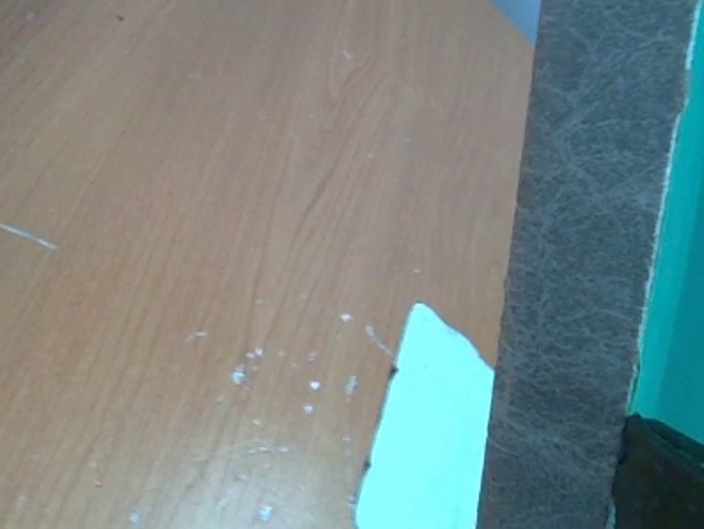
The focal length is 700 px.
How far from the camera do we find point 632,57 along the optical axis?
0.083m

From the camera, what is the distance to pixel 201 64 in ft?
1.137

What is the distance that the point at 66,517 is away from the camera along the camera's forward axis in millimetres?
226

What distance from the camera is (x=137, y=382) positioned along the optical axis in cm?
26.1

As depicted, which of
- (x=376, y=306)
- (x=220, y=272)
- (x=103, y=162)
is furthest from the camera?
(x=376, y=306)

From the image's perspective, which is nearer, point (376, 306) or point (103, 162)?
point (103, 162)

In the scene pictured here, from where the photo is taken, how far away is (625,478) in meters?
0.096

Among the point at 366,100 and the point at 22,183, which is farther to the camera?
the point at 366,100

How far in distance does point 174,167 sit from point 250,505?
0.487ft

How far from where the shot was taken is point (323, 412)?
325mm

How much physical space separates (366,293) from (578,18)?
29.6cm

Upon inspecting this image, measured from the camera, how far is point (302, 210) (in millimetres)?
362

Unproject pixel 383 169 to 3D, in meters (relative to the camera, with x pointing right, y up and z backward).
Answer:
(0.019, 0.059, -0.430)

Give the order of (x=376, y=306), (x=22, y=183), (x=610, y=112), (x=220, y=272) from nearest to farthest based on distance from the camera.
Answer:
1. (x=610, y=112)
2. (x=22, y=183)
3. (x=220, y=272)
4. (x=376, y=306)

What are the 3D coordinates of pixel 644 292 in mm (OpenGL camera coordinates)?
(36, -3, -91)

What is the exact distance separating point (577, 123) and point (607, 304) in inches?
0.91

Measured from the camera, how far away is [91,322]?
0.837 ft

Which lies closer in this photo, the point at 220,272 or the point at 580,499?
the point at 580,499

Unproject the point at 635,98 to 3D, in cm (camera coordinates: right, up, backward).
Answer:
(3.3, 2.0, -8.5)

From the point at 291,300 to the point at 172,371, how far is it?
78mm

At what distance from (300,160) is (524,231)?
29.2cm

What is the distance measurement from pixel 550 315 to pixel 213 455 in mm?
210

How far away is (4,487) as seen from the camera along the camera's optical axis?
0.704ft
